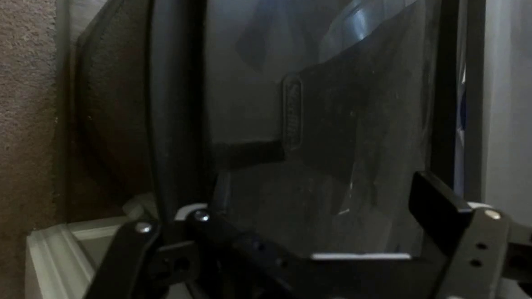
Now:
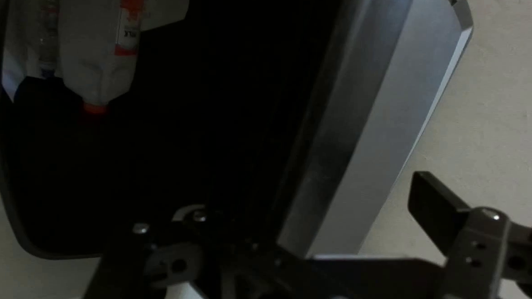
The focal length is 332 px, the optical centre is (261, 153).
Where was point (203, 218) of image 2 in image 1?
on the gripper
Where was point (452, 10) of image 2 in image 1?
out of view
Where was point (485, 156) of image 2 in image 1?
out of view
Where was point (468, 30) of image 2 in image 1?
out of view
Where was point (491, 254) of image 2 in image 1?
on the gripper
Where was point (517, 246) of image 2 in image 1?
on the gripper
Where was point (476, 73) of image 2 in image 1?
out of view
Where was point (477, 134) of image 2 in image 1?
out of view
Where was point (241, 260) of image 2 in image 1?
on the gripper
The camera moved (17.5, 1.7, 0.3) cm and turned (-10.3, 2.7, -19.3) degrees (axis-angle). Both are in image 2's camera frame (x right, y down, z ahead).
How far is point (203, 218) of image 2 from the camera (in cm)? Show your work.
Match in image 1: it moves with the camera, so can't triangulate
Estimated depth ≈ 11.4 cm
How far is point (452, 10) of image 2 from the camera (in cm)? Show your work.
Match in image 1: out of view, so can't triangulate
Estimated depth ≈ 44.2 cm
